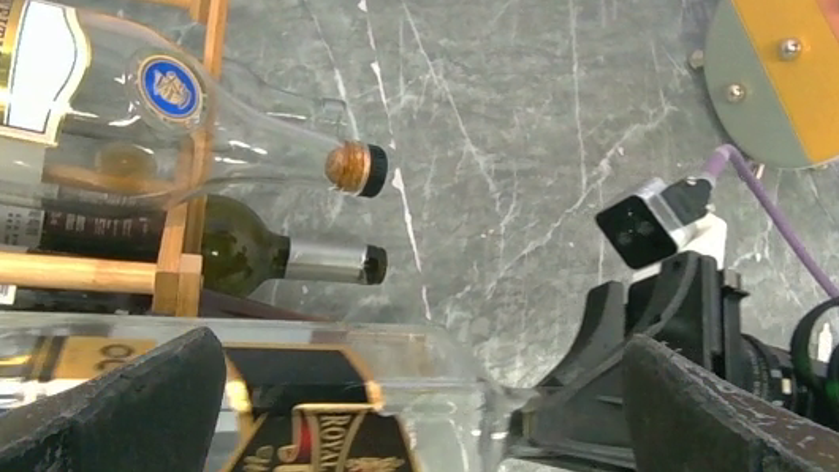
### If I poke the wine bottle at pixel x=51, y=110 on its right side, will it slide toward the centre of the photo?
no

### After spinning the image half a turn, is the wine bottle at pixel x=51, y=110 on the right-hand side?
yes

